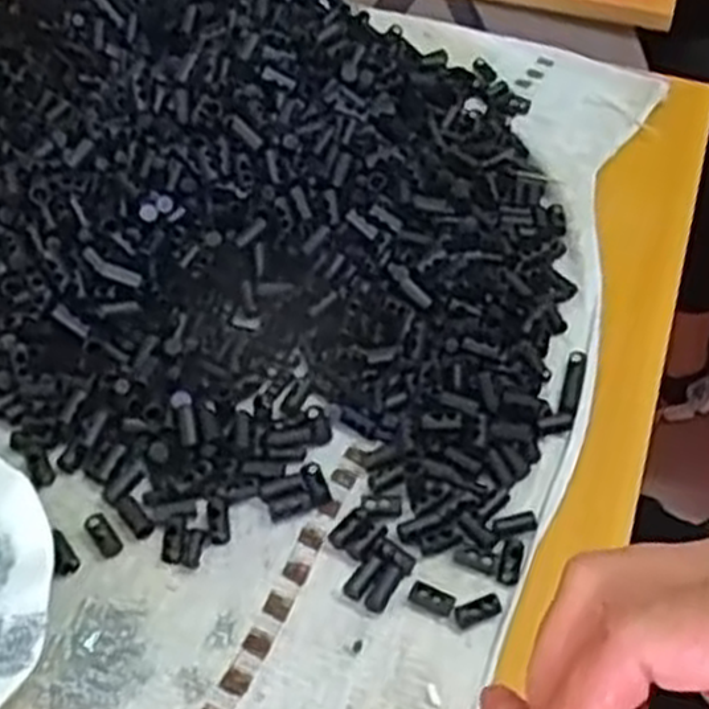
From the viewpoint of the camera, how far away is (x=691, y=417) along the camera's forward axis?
3.591 ft

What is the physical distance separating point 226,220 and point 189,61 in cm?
8.8

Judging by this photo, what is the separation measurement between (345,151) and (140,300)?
127 mm

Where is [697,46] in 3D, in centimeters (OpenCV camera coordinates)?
(26.3, -23.6, 77.2)

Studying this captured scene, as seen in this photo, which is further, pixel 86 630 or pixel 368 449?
pixel 368 449

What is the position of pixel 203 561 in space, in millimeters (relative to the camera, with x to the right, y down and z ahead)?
(-61, 85, 439)

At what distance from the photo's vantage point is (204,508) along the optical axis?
1.490 ft

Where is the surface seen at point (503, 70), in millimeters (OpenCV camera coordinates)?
(97, -185, 669)

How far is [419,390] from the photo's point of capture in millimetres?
481

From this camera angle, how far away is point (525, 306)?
0.515m

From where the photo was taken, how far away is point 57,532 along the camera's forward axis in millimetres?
443

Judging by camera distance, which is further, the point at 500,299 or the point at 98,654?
the point at 500,299

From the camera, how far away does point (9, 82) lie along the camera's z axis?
0.566 meters

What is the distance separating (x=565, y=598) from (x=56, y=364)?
0.287 m

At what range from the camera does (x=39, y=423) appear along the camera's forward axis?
47.8 cm

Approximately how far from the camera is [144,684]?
1.326 ft

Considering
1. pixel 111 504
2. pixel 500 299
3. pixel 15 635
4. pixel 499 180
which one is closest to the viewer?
pixel 15 635

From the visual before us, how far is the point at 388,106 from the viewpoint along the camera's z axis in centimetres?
56.9

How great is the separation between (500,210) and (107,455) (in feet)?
0.799

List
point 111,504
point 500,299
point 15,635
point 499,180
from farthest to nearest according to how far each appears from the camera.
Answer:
1. point 499,180
2. point 500,299
3. point 111,504
4. point 15,635

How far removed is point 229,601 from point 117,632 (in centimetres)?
4.3

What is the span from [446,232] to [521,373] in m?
0.085

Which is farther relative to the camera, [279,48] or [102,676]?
[279,48]
